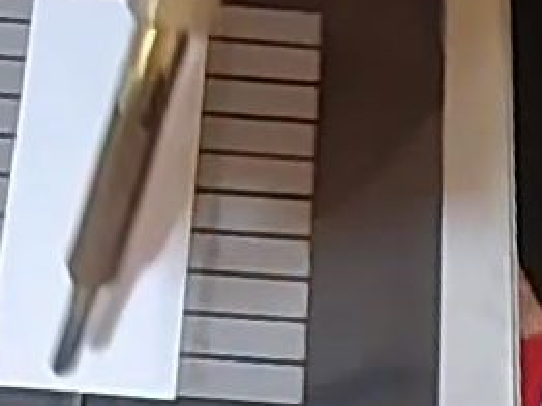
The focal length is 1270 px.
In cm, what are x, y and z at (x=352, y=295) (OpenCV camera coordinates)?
(1.5, 1.7, 23.5)

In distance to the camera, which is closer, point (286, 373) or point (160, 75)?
point (160, 75)

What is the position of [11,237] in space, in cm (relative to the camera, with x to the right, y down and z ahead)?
(-4.8, 0.6, 23.5)

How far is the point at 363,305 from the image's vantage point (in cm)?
23.4

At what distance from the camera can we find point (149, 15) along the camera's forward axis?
183mm

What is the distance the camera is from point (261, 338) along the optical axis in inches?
9.13

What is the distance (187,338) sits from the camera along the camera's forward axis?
231mm

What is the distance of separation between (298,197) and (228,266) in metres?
0.019

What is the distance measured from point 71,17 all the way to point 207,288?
6.1cm

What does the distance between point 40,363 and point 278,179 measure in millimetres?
57

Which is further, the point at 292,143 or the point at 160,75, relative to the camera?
the point at 292,143

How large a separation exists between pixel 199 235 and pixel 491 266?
55mm

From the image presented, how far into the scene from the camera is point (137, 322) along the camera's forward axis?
0.232 meters

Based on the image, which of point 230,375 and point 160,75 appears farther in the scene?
point 230,375

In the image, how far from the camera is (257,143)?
0.246 meters

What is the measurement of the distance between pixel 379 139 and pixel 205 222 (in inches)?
1.44

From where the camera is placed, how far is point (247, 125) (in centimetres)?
24.7

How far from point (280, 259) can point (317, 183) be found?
0.056ft

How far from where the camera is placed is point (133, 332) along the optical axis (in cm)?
23.1

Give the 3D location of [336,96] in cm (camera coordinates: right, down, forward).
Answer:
(1.3, -2.1, 24.9)

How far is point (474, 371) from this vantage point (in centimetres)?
23.8
